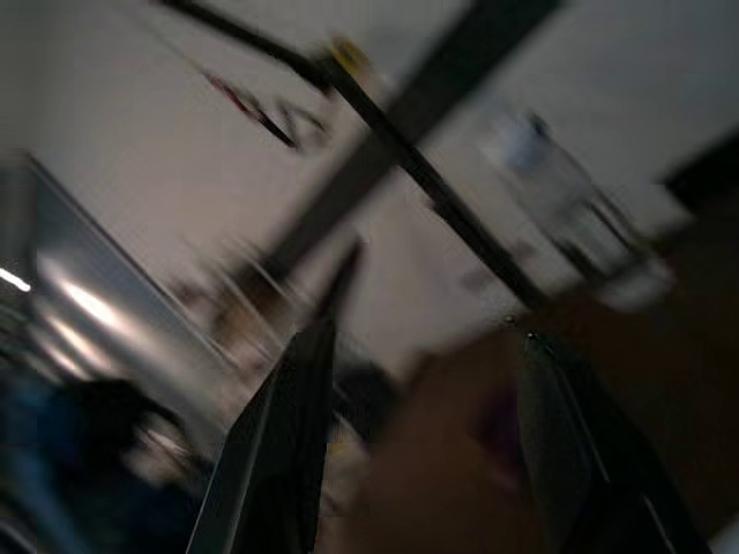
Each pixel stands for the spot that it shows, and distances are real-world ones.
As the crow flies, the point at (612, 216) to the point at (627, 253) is 39 millimetres.
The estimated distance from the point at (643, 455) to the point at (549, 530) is 23 millimetres.
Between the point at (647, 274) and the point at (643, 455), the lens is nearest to the point at (643, 455).
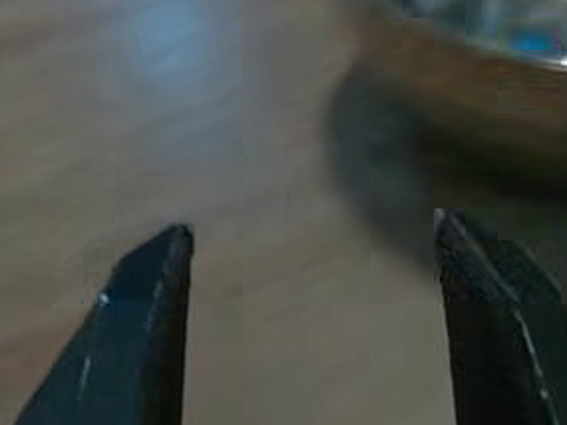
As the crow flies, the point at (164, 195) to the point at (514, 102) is 104 millimetres.
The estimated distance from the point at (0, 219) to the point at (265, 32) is 121 millimetres.
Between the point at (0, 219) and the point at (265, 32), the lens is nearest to the point at (0, 219).
